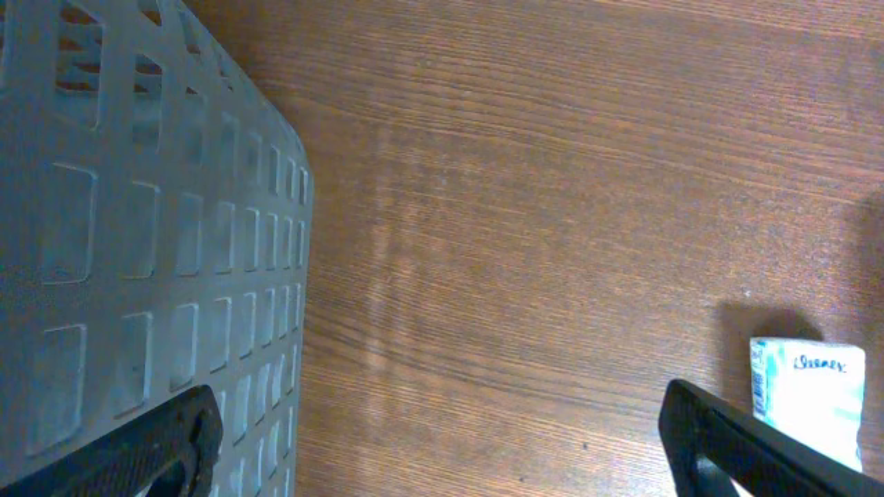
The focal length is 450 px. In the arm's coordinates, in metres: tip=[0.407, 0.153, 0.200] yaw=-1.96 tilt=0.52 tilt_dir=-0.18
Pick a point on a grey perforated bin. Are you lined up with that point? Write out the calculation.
Grey perforated bin: pixel (158, 187)
Where the gripper would land: (477, 316)
Error right in the picture ≈ -0.091 m
Error up in the picture ≈ 0.054 m
Picture right, in the arm's axes = (cos(yaw), sin(yaw)) = (cos(-1.96), sin(-1.96)) = (-0.379, -0.925)
Picture up, in the arm's axes = (-sin(yaw), cos(yaw)) = (0.925, -0.379)
Move = error right · picture right + error up · picture up = -0.091 · (-0.379, -0.925) + 0.054 · (0.925, -0.379) = (0.084, 0.064) m
Target = tip + move = (0.407, 0.153) + (0.084, 0.064) = (0.491, 0.217) m
Length of the move = √(0.084² + 0.064²) = 0.106 m
Lined up (within 0.02 m)? 0.106 ≥ 0.02, so no
